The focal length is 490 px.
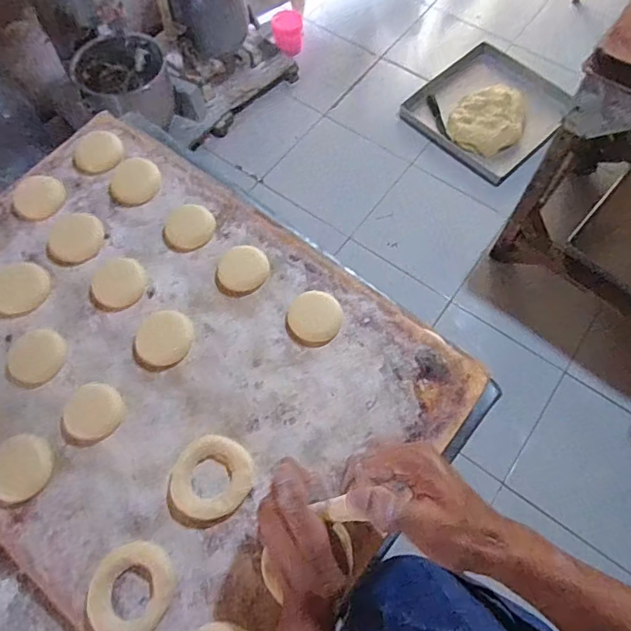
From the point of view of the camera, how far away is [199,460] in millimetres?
485

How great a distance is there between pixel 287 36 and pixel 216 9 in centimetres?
47.3

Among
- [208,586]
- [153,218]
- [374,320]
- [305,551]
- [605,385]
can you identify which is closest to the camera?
[305,551]

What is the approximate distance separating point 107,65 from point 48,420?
1513mm

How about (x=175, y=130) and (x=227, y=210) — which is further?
(x=175, y=130)

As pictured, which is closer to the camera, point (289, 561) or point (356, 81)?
point (289, 561)

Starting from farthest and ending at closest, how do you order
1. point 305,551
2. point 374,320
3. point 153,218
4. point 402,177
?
point 402,177 > point 153,218 > point 374,320 > point 305,551

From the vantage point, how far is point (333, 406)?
1.669 ft

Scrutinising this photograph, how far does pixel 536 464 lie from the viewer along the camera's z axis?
4.462 feet

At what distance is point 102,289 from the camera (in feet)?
1.843

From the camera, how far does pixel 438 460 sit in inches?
13.65

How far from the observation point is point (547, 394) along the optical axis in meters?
1.420

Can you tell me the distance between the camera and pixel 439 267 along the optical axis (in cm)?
159.5

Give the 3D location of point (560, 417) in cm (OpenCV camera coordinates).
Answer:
(69.5, 29.0, 139.1)

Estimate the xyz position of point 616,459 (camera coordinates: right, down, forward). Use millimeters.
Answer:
(824, 393, 1340)

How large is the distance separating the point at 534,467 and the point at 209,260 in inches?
46.40

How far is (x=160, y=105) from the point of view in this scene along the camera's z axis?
5.659 feet

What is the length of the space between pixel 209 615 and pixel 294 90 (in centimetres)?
194.8

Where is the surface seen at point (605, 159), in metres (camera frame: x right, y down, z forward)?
(1.002, -0.539, 1.690)

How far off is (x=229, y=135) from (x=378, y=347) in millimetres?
1623

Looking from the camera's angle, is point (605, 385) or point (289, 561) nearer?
point (289, 561)

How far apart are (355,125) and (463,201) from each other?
1.766 ft

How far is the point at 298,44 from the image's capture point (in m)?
2.199
